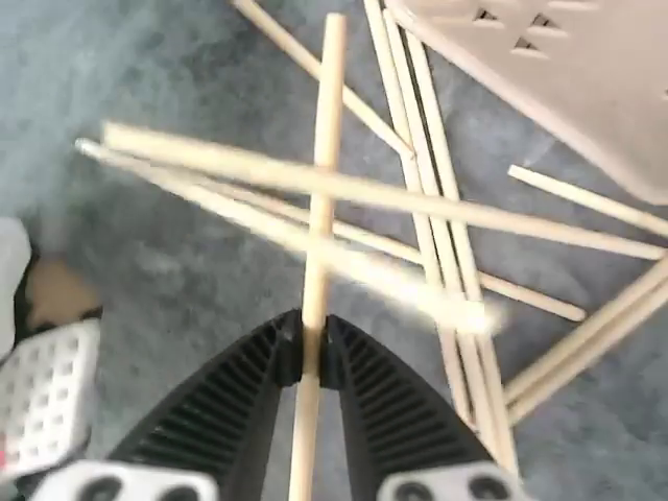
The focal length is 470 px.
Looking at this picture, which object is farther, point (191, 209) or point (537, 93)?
point (191, 209)

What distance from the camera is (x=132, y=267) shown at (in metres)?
0.205

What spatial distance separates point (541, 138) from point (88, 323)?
0.203 m

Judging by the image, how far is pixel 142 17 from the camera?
202mm

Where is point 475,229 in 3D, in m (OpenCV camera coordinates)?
(0.053, -0.009, 0.189)

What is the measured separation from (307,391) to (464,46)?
0.443ft

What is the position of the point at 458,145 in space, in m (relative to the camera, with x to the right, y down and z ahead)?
(0.046, -0.042, 0.189)

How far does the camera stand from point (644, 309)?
0.576 ft

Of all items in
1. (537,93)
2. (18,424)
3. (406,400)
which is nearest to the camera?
(406,400)

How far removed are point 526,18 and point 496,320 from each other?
11.0 centimetres

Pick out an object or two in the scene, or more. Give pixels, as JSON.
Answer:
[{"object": "single wooden chopstick", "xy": [326, 157]}]

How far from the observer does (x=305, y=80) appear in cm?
19.5

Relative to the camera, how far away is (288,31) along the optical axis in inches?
7.68

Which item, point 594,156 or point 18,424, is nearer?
point 594,156

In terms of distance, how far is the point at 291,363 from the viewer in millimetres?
115

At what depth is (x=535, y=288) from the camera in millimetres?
187

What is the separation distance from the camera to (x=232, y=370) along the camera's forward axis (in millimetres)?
102

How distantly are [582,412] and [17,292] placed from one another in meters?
0.247
